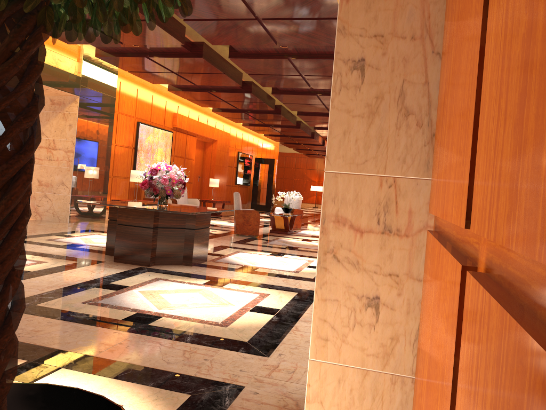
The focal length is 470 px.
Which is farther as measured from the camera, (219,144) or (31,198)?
(219,144)

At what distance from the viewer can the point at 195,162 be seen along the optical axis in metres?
17.3

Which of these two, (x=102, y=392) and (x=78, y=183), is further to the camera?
(x=78, y=183)

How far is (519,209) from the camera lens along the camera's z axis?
1.21 ft

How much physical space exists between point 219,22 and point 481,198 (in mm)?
6296

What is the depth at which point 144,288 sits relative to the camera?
4801 millimetres

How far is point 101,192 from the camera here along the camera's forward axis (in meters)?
11.2

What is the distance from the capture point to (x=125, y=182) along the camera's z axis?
1227 centimetres

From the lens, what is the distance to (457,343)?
0.87 metres

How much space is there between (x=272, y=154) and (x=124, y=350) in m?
23.2

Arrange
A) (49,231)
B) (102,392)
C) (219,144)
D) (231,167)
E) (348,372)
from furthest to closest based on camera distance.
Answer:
(231,167) → (219,144) → (49,231) → (102,392) → (348,372)

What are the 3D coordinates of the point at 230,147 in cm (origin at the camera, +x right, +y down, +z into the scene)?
(-178, -162, 1963)

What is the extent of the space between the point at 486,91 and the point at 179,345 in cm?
307

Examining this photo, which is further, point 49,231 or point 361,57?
point 49,231

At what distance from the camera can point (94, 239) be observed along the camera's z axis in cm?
798

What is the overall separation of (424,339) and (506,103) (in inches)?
33.3

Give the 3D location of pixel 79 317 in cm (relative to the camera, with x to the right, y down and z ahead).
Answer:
(-150, 102, 366)

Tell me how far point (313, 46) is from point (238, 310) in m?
4.61

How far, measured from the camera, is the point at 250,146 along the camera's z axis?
72.8ft

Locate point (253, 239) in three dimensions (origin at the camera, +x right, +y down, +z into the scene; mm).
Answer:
(-415, 1136, 10076)

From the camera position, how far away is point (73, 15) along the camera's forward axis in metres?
0.55

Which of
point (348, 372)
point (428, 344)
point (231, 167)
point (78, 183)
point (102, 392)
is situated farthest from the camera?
point (231, 167)

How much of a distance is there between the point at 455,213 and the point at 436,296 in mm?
257
